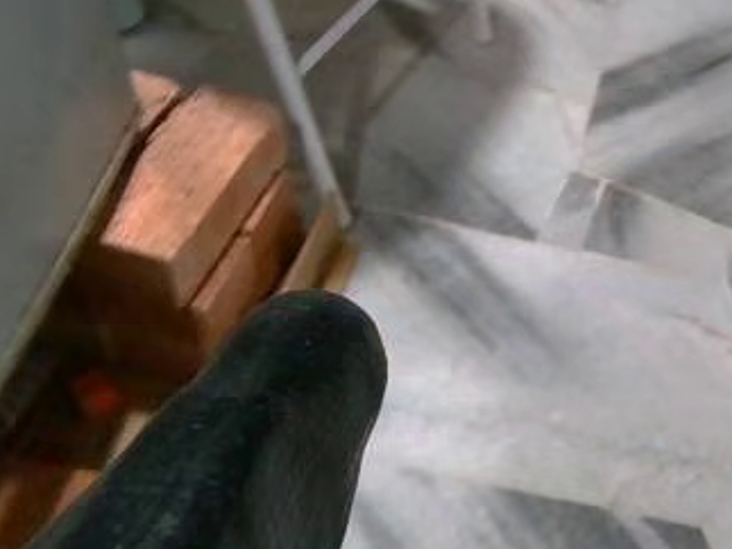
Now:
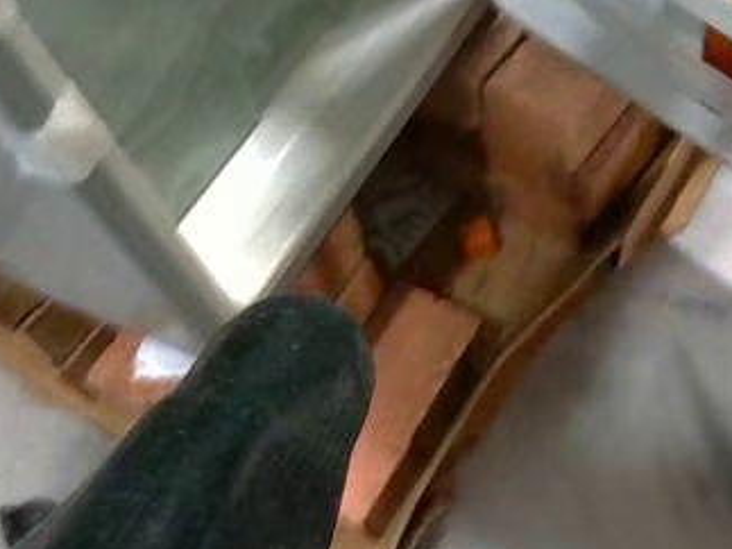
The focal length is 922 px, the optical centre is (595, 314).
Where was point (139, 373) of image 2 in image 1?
out of view
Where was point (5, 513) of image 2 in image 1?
out of view
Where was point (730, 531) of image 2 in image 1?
out of view
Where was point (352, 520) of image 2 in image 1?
out of view
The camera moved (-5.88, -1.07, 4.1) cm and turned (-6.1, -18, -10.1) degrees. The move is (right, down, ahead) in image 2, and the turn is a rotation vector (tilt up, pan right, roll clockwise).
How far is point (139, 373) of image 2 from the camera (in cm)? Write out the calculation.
Same point in image 1: out of view, so can't triangulate
Depth ≈ 65.0 cm
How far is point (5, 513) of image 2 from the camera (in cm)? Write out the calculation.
Same point in image 1: out of view, so can't triangulate
Depth ≈ 78.9 cm
